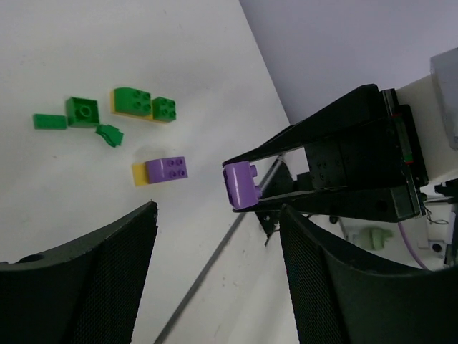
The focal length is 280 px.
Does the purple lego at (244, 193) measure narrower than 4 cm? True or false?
true
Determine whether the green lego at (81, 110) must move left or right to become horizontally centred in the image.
right
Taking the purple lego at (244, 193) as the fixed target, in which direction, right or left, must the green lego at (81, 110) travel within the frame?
right
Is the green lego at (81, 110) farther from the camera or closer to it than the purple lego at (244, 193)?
farther
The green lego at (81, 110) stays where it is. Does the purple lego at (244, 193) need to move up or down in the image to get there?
up
